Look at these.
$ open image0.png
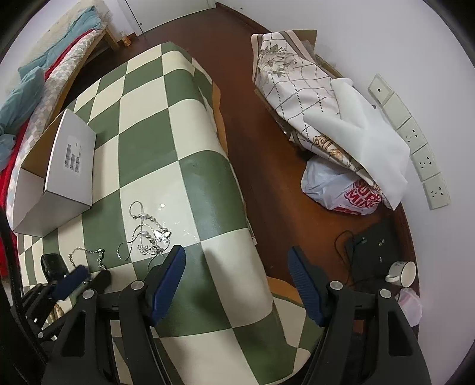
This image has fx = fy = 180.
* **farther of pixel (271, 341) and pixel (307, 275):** Pixel (271, 341).
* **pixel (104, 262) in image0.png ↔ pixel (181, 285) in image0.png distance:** 3.9 inches.
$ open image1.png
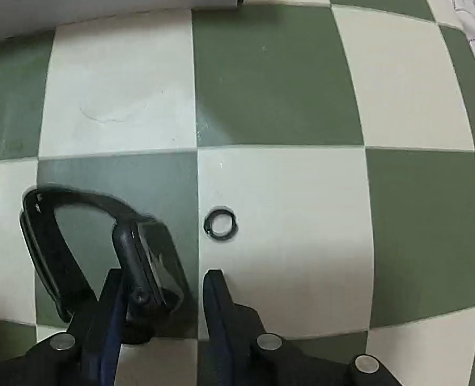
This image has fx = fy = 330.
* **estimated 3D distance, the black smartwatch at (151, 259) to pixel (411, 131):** 5.3 inches.
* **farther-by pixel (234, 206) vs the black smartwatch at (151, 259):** 1.5 inches.
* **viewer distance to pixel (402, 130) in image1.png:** 5.7 inches.
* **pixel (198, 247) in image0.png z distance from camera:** 5.8 inches.
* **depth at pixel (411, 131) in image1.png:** 5.7 inches.
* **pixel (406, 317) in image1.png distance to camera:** 5.2 inches.
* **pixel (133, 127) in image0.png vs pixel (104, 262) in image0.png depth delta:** 1.4 inches.
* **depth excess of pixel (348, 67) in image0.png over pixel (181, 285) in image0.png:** 11.5 inches.
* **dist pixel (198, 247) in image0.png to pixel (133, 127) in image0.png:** 6.6 inches.
